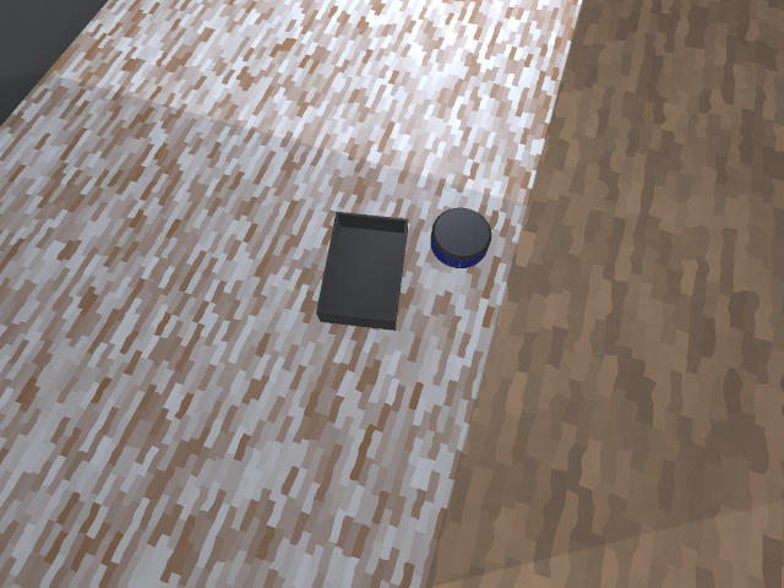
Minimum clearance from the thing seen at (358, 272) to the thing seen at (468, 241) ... 3.5 cm
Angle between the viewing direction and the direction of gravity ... 23 degrees
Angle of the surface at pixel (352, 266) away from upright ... 90 degrees
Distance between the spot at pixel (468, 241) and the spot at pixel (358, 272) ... 16.2 cm
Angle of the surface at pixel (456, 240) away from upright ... 90 degrees
